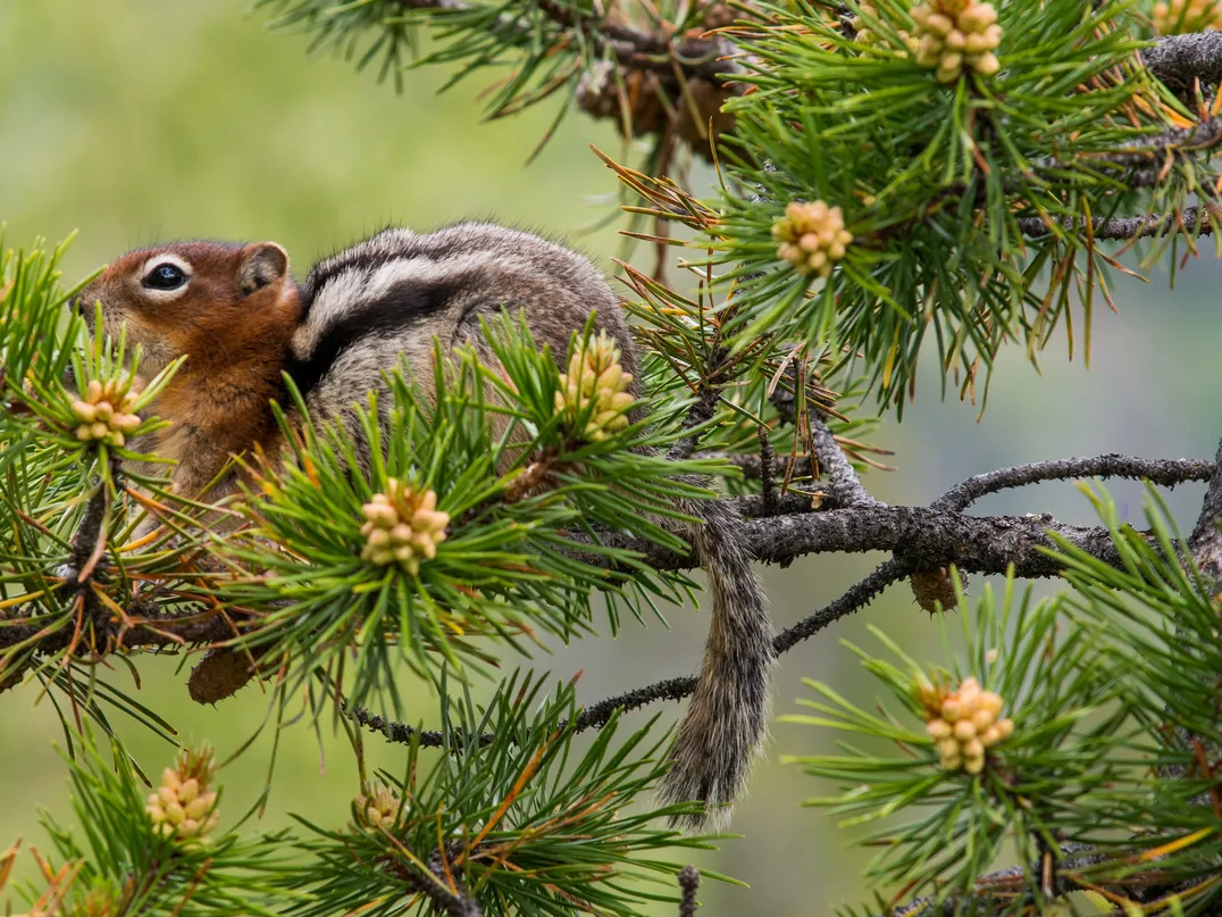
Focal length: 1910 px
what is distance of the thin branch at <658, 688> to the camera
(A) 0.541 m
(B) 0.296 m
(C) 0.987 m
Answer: (A)
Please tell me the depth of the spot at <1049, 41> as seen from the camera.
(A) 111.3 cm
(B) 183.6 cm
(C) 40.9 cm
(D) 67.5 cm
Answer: (C)
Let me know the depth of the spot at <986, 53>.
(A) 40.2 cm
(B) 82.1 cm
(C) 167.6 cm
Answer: (A)
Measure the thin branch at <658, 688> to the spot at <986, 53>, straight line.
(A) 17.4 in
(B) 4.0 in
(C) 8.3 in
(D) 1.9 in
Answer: (C)
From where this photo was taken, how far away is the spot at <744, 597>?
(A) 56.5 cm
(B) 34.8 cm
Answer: (A)
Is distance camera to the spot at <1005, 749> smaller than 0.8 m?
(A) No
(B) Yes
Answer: (B)
